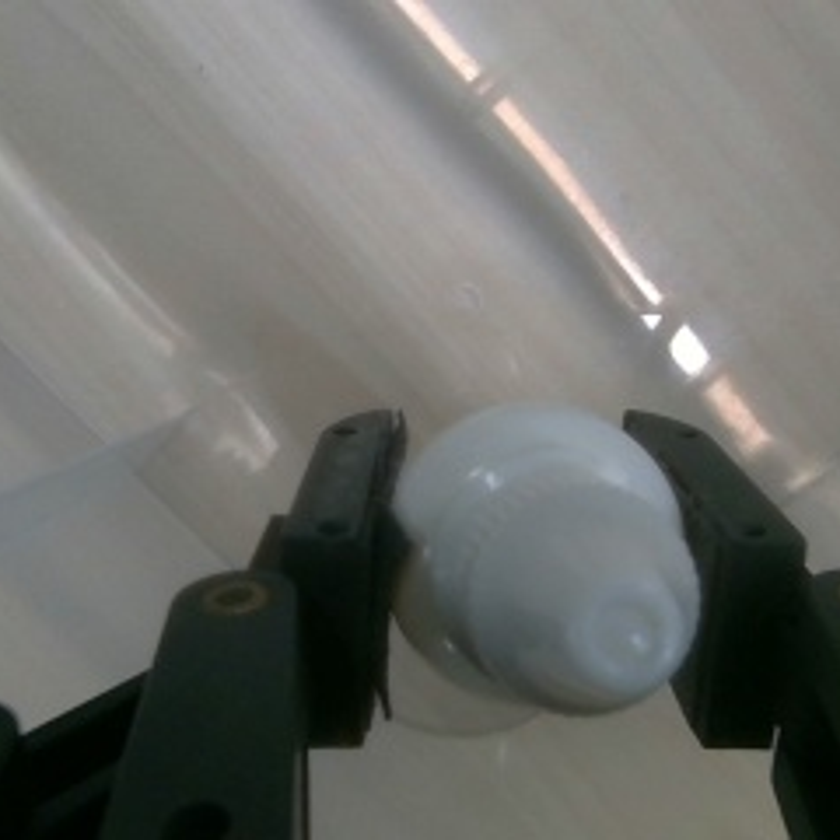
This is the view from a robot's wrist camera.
Planning a pinch grasp on the white bottle at (547, 565): how wide is it? Tell me briefly.
The width of the white bottle at (547, 565) is 1.2 inches.

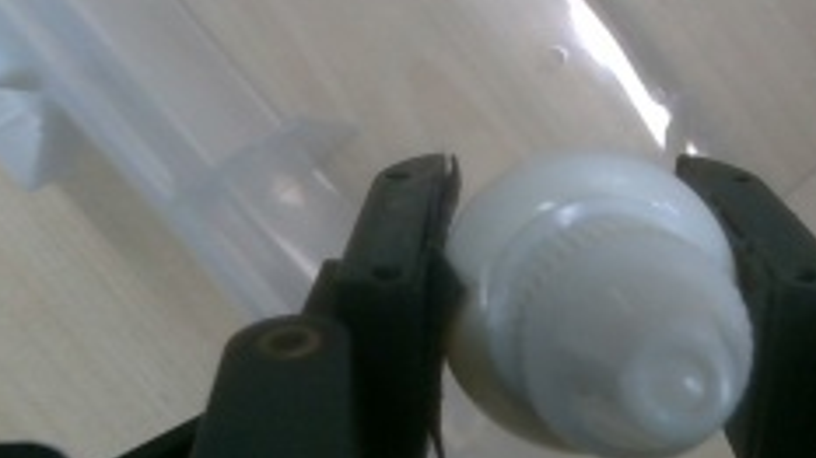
Planning a pinch grasp on the small white bottle at (597, 309): how wide is it? Tell me briefly.
The width of the small white bottle at (597, 309) is 1.2 inches.

